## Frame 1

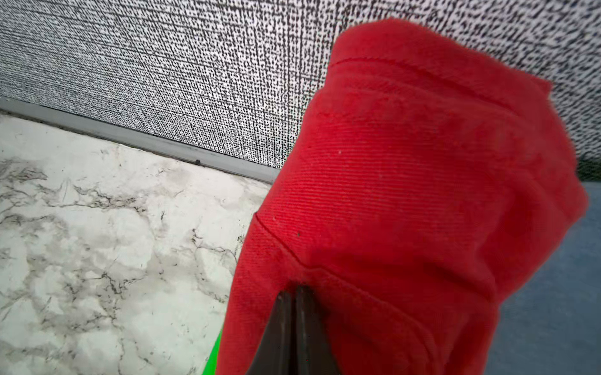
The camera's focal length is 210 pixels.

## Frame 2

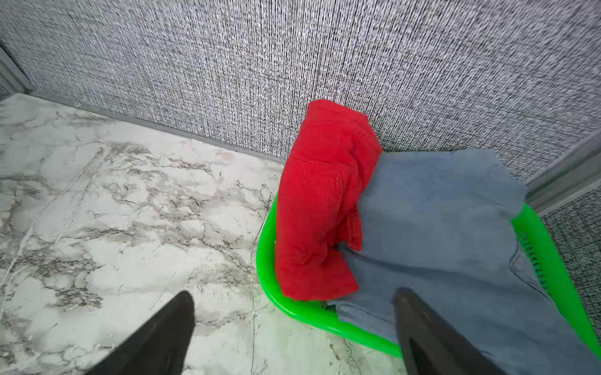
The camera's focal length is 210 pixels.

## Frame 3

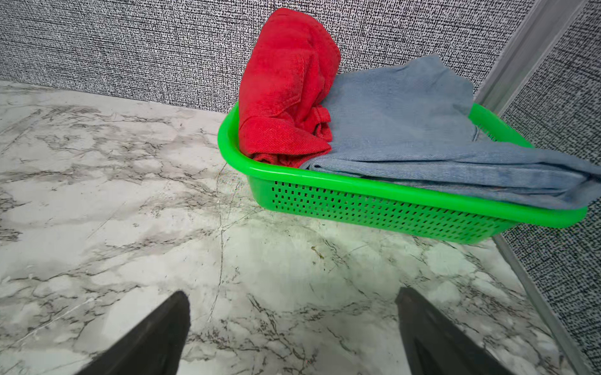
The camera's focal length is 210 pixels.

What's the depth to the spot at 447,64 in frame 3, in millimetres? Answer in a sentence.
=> The depth of the spot at 447,64 in frame 3 is 401 mm.
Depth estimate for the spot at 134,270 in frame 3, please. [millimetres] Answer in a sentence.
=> The estimated depth of the spot at 134,270 in frame 3 from the camera is 217 mm.
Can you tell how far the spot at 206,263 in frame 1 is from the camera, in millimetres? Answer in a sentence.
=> The z-distance from the camera to the spot at 206,263 in frame 1 is 213 mm.
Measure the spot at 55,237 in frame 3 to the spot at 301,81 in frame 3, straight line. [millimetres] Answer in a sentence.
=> In the real scene, the spot at 55,237 in frame 3 and the spot at 301,81 in frame 3 are separated by 323 mm, point to point.
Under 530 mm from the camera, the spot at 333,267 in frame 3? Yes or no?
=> yes
